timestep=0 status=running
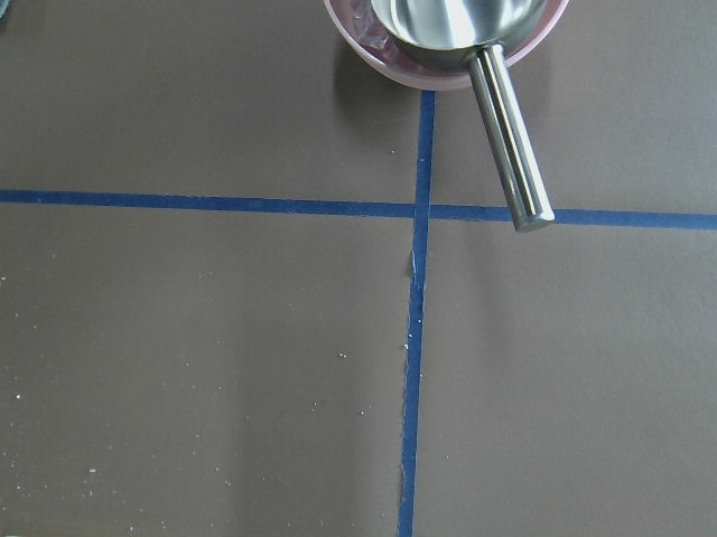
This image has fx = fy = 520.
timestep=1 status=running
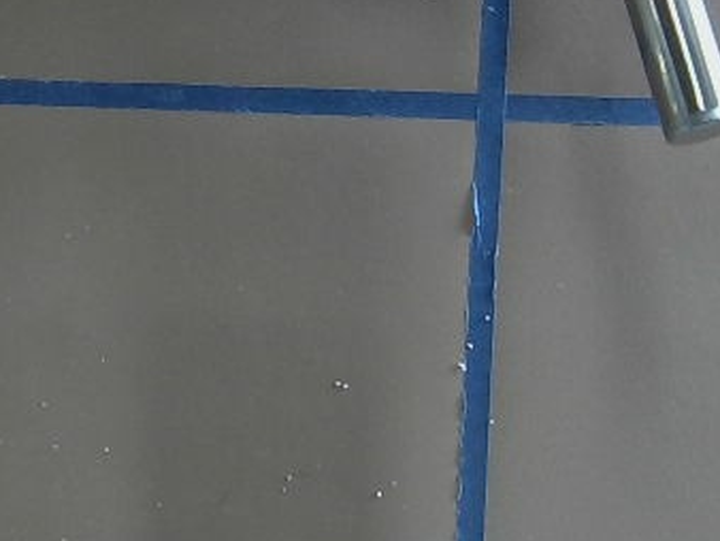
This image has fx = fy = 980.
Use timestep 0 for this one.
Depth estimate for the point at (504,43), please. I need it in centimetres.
Maybe 26.6 cm.

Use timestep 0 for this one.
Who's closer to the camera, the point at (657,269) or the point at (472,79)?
The closer one is the point at (472,79).

